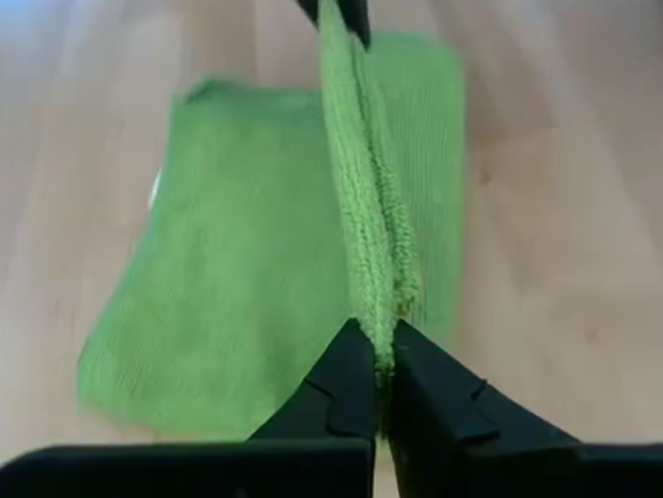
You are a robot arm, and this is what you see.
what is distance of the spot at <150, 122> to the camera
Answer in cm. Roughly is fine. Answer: 28 centimetres.
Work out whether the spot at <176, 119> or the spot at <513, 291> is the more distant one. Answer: The spot at <176, 119>.
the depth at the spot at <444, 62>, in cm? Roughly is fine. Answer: 23 centimetres.
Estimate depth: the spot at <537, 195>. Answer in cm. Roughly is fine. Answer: 19 centimetres.
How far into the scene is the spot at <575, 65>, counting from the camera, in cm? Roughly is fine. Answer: 21 centimetres.
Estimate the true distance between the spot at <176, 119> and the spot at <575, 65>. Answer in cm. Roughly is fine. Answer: 19 centimetres.
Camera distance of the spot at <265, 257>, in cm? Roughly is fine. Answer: 21 centimetres.
